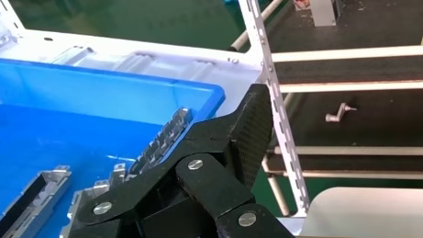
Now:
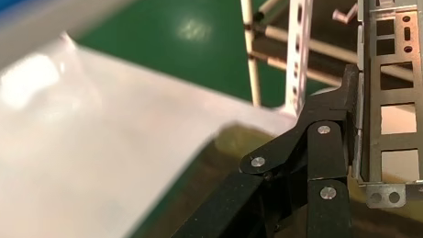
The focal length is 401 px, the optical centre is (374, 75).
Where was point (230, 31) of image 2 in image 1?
hidden
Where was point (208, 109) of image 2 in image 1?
hidden
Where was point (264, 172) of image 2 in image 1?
on the gripper
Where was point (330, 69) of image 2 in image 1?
[333, 164]
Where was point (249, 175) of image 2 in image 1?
on the gripper
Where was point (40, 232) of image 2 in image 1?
out of view
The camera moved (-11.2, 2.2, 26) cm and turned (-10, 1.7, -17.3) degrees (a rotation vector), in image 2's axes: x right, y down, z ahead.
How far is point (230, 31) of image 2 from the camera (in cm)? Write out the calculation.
Match in image 1: hidden, so can't triangulate
Depth by eye ≈ 188.5 cm
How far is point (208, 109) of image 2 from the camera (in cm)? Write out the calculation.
Match in image 1: hidden, so can't triangulate
Depth by eye ≈ 64.8 cm
